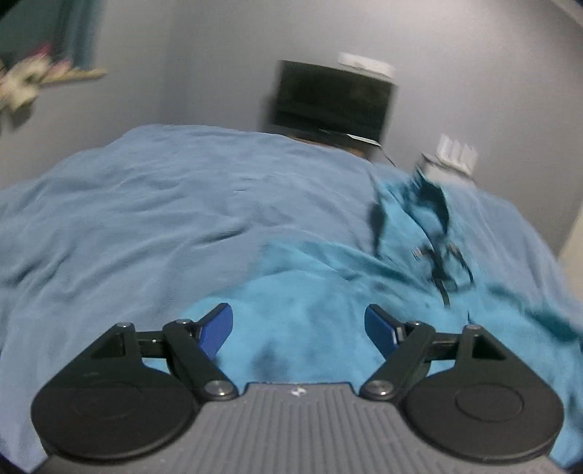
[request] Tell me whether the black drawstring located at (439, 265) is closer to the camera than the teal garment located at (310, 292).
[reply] No.
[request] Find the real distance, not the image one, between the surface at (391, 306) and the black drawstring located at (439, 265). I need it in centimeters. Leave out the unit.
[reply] 18
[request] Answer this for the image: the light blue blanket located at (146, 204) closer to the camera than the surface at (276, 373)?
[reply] No.
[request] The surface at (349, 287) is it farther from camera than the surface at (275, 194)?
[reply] No.
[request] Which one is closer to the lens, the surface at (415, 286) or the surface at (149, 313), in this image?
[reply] surface at (149, 313)
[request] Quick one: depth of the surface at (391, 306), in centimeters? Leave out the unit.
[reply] 37
